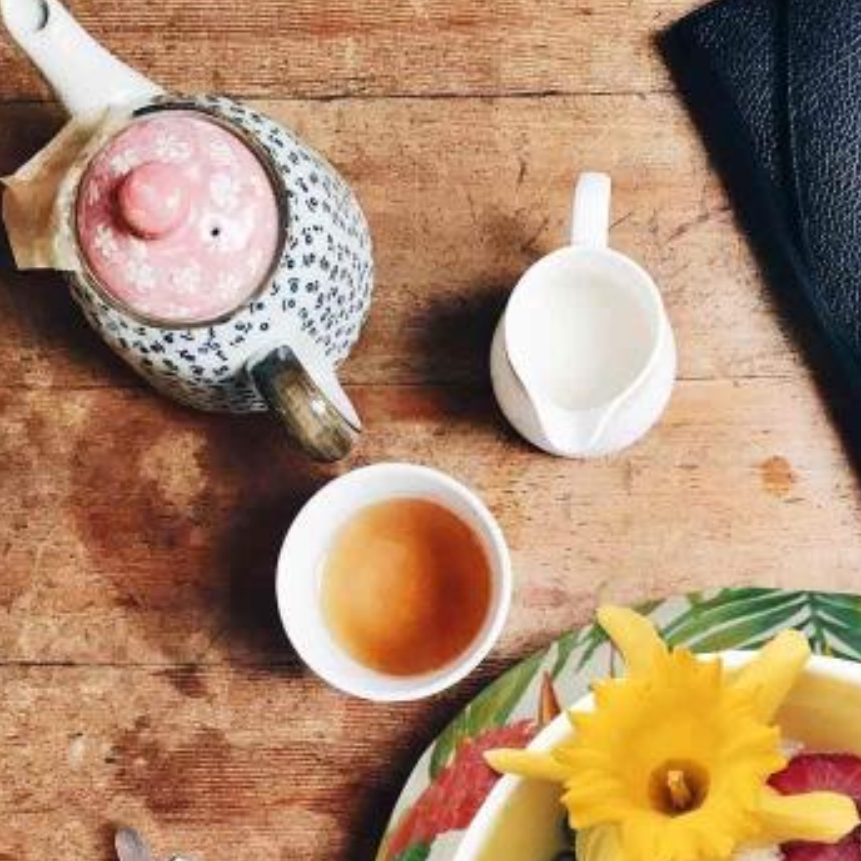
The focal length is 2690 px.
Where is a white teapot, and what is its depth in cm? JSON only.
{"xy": [191, 236], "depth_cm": 86.6}
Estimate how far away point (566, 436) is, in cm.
94.5
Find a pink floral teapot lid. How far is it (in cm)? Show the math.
Location: (178, 219)
Opposite edges: (131, 123), (226, 314)
Apparent span = sqrt((226 - 131)**2 + (314 - 123)**2) = 213 px
Physical span ~ 6.9 cm
Depth = focal length * physical span / apparent span = 2690 * 6.9 / 213 = 87.1 cm
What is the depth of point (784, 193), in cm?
97.2
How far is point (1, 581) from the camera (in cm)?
100.1
